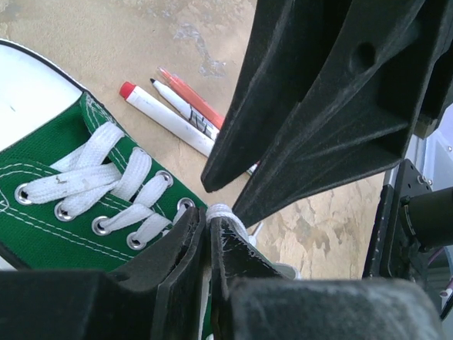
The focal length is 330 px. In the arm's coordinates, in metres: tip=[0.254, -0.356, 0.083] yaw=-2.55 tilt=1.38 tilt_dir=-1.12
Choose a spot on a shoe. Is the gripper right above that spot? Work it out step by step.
Shoe: at (44, 193)
Where the gripper would land: (207, 214)
Error right in the image ≈ -0.064 m
Error up in the image ≈ 0.003 m
Image right, in the arm's axes = (cos(yaw), sin(yaw)) = (cos(-2.55), sin(-2.55)) = (-0.830, -0.558)
Image up, in the arm's axes = (-sin(yaw), cos(yaw)) = (0.558, -0.830)
Move = error right × image right + error up × image up = -0.064 × (-0.830, -0.558) + 0.003 × (0.558, -0.830) = (0.055, 0.033) m
Goal = tip + move = (0.254, -0.356) + (0.055, 0.033) = (0.309, -0.323) m
Distance to move = √(0.055² + 0.033²) = 0.064 m
Lined up (within 0.02 m)? 0.064 ≥ 0.02, so no
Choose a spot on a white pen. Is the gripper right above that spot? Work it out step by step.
White pen: at (182, 106)
Where the gripper would land: (207, 214)
Error right in the image ≈ 0.013 m (as if seen from straight overhead; perspective puts the point's pixel left of the landing spot)
Error up in the image ≈ 0.104 m
Image right, in the arm's axes = (cos(yaw), sin(yaw)) = (cos(-2.55), sin(-2.55)) = (-0.830, -0.558)
Image up, in the arm's axes = (-sin(yaw), cos(yaw)) = (0.558, -0.830)
Move = error right × image right + error up × image up = 0.013 × (-0.830, -0.558) + 0.104 × (0.558, -0.830) = (0.047, -0.094) m
Goal = tip + move = (0.254, -0.356) + (0.047, -0.094) = (0.301, -0.450) m
Distance to move = √(0.047² + (-0.094)²) = 0.105 m
Lined up (within 0.02 m)? 0.105 ≥ 0.02, so no
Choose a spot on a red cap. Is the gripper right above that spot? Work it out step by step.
Red cap: at (128, 87)
Where the gripper would land: (207, 214)
Error right in the image ≈ -0.029 m
Error up in the image ≈ 0.100 m
Image right, in the arm's axes = (cos(yaw), sin(yaw)) = (cos(-2.55), sin(-2.55)) = (-0.830, -0.558)
Image up, in the arm's axes = (-sin(yaw), cos(yaw)) = (0.558, -0.830)
Move = error right × image right + error up × image up = -0.029 × (-0.830, -0.558) + 0.100 × (0.558, -0.830) = (0.080, -0.067) m
Goal = tip + move = (0.254, -0.356) + (0.080, -0.067) = (0.334, -0.423) m
Distance to move = √(0.080² + (-0.067)²) = 0.104 m
Lined up (within 0.02 m)? 0.104 ≥ 0.02, so no
